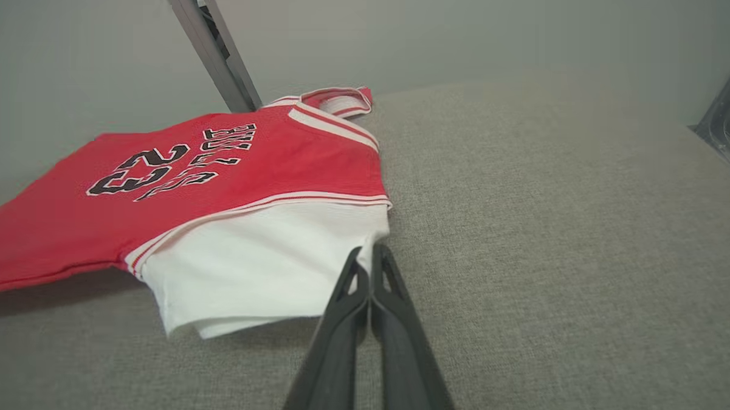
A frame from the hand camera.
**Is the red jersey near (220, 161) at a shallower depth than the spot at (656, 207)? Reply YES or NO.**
NO

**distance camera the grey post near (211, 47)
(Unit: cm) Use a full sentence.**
Measured from the camera, the grey post near (211, 47) is 55.0 cm away.

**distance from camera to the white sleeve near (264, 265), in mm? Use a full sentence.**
The white sleeve near (264, 265) appears at a camera distance of 143 mm.

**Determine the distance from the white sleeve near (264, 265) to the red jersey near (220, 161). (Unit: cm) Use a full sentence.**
The Euclidean distance from the white sleeve near (264, 265) to the red jersey near (220, 161) measures 15.0 cm.

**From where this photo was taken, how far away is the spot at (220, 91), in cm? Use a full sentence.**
The estimated depth of the spot at (220, 91) from the camera is 60.4 cm.

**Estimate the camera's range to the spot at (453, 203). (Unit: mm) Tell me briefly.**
The spot at (453, 203) is at a depth of 203 mm.

